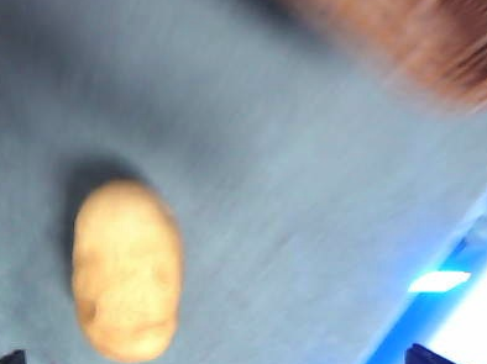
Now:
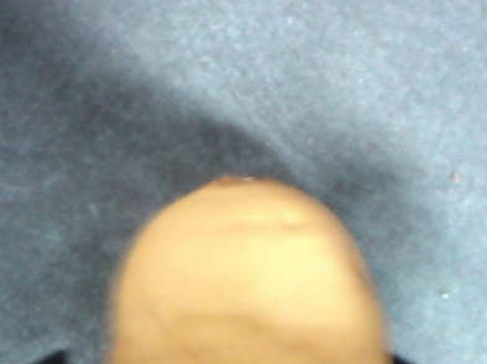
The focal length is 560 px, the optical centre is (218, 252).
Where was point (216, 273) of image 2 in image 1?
[107, 228]
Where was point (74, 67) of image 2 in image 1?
[53, 157]
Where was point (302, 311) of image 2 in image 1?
[137, 240]
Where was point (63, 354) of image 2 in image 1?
on the gripper
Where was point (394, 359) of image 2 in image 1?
on the gripper
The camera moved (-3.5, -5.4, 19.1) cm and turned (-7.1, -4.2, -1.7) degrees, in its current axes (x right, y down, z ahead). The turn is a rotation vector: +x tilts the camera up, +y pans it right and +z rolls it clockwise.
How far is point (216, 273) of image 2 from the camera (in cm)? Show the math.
In image 1: (107, 228)
Lens distortion: small
Corrected for the turn = (107, 228) rotated by (7.1, 4.2, 1.7) degrees = (150, 156)
Disparity in y = 156 - 273 = -117 px
Pixels from centre = 156 - 252 = -96 px
Depth = (focal length * move down - pixels from centre * move ahead) / disparity = (560 * (-5.4) - (-96) * 19.1) / (-117) = (-3024 - (-1833.6)) / (-117) = -1190.4 / (-117) = 10.2 cm
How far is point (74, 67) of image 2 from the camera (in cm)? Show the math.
In image 1: (53, 157)
Lens distortion: small
Corrected for the turn = (53, 157) rotated by (7.1, 4.2, 1.7) degrees = (97, 82)
Disparity in x = 97 - 74 = 23 px
Pixels from centre = 97 - 218 = -121 px
Depth = (focal length * move right - pixels from centre * move ahead) / disparity = (560 * (-3.5) - (-121) * 19.1) / 23 = (-1960 - (-2311.1)) / 23 = 351.1 / 23 = 15.3 cm
